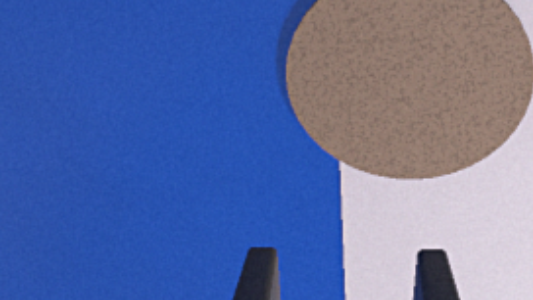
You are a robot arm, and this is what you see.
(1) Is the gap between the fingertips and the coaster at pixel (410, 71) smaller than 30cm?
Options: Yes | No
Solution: Yes
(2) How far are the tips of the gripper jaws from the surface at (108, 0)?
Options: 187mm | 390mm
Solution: 187mm
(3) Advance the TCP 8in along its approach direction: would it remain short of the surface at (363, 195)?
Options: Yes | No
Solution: No
